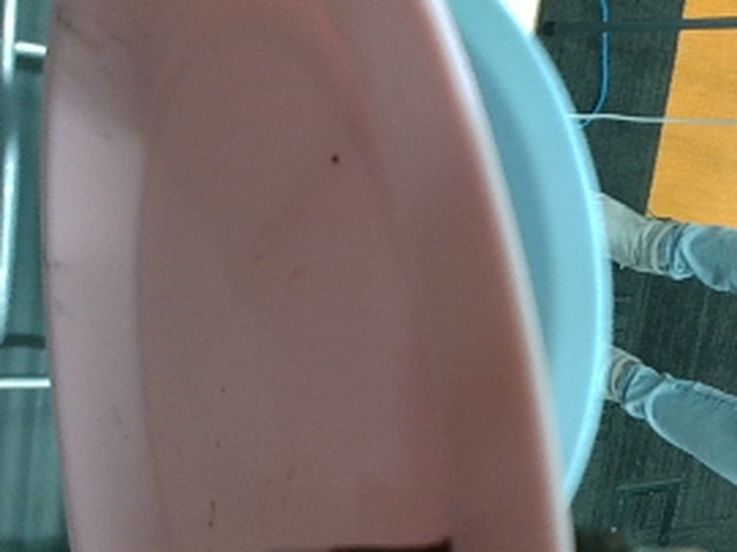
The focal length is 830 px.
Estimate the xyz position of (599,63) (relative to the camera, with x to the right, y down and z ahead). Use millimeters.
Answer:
(390, -358, 1394)

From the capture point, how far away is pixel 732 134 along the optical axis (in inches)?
62.98

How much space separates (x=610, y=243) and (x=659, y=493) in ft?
1.926

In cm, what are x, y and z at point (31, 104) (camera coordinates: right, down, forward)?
(-9.5, -4.8, 24.1)

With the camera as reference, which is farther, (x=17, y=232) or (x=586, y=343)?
(x=17, y=232)

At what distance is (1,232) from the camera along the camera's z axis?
218 millimetres

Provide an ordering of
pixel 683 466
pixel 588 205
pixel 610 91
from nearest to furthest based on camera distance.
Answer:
pixel 588 205
pixel 610 91
pixel 683 466

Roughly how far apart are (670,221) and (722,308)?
37.6 centimetres

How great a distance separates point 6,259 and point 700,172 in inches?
61.03

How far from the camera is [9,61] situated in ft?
0.728

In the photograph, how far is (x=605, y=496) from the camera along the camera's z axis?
1.604 meters

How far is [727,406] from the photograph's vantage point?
4.167 feet

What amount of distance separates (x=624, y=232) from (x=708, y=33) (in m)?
0.431

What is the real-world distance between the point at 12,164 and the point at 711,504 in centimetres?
183.0

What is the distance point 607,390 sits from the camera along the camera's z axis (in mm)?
1433

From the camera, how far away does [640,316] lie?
1561mm

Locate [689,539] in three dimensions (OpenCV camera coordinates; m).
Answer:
(0.684, 0.562, 1.758)

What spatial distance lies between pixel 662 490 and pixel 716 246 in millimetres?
616

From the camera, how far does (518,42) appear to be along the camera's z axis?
0.151 metres

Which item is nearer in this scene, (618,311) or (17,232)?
(17,232)

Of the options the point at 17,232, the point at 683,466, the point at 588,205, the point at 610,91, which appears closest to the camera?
the point at 588,205

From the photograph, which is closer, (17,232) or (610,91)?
(17,232)

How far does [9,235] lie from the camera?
21.9cm
